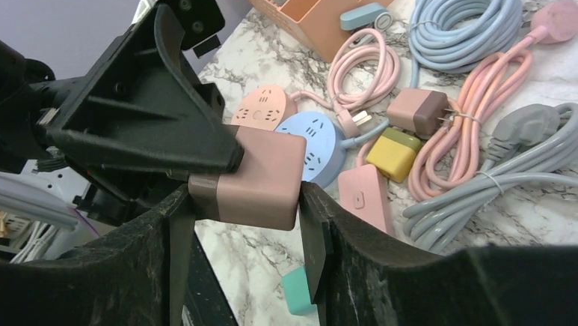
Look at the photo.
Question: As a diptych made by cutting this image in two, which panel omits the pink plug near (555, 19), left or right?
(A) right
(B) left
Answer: B

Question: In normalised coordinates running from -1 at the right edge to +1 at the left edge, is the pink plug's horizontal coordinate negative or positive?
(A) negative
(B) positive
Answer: A

